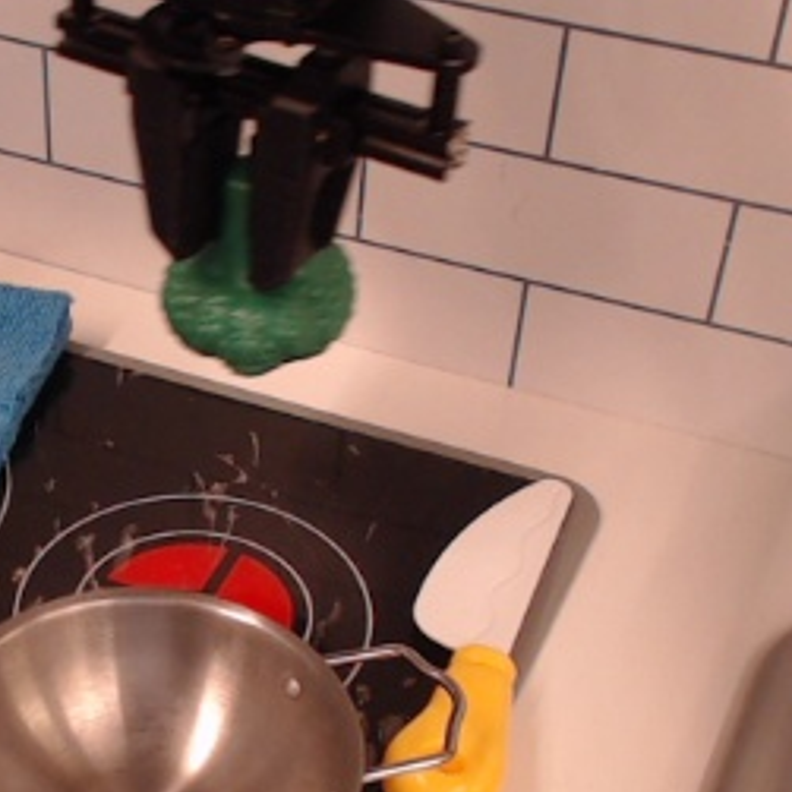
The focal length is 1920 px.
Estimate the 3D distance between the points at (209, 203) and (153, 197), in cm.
1.9
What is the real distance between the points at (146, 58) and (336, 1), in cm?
4.4
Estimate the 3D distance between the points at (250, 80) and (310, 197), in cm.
2.9
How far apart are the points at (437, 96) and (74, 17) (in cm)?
9.2
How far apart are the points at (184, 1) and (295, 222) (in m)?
0.053
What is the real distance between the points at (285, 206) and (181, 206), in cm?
3.3
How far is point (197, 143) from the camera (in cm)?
44.6
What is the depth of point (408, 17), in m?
0.406
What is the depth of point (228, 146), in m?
0.460
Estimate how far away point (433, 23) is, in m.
0.405
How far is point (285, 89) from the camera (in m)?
0.414
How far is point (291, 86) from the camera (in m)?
0.414
